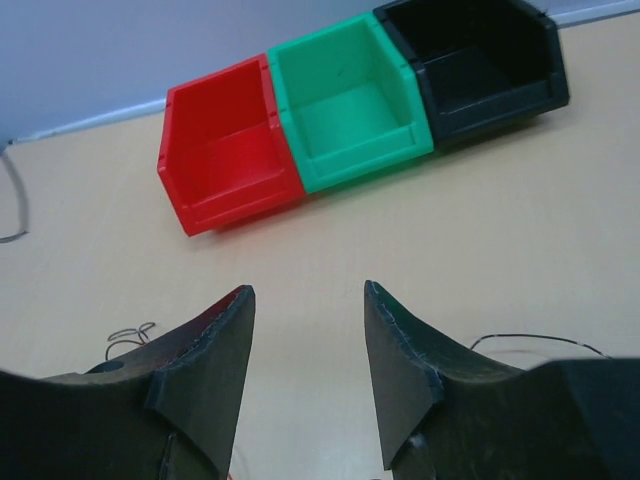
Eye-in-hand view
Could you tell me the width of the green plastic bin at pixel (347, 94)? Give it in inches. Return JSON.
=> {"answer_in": 4.8}
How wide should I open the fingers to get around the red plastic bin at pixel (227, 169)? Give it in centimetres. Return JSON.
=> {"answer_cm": 11.7}
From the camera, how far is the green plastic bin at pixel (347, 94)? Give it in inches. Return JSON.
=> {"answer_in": 18.6}
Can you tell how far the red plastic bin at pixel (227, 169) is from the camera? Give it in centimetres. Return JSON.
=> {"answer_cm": 45.6}
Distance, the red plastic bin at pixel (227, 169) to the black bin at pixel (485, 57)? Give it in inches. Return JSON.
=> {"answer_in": 12.6}
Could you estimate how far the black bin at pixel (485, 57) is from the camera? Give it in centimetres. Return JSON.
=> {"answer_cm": 44.3}
